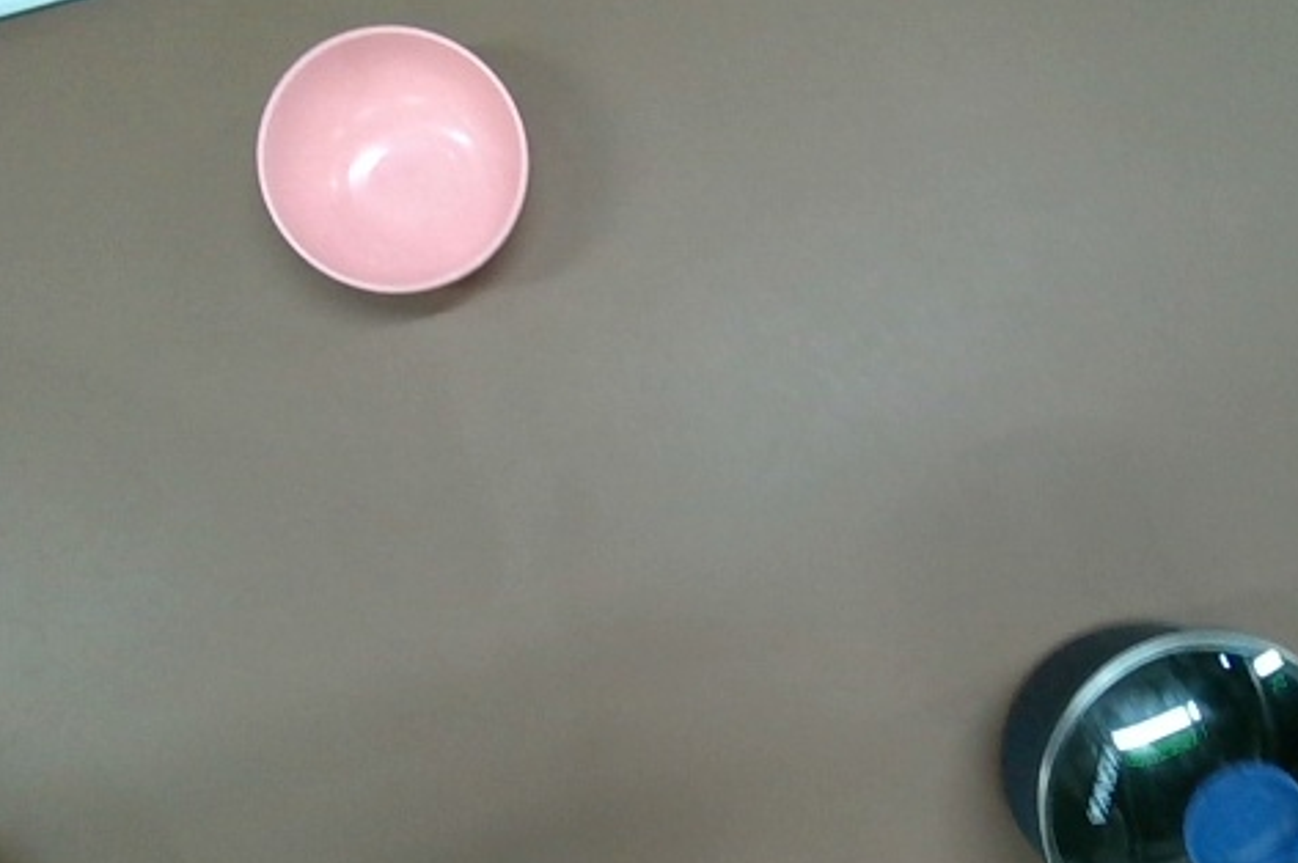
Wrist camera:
the pink plate physical width: 13.2 cm.
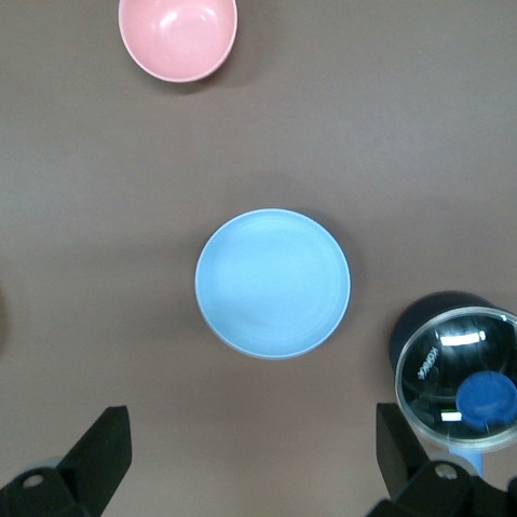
the blue plate seen at (x=272, y=279) physical width: 20.0 cm.
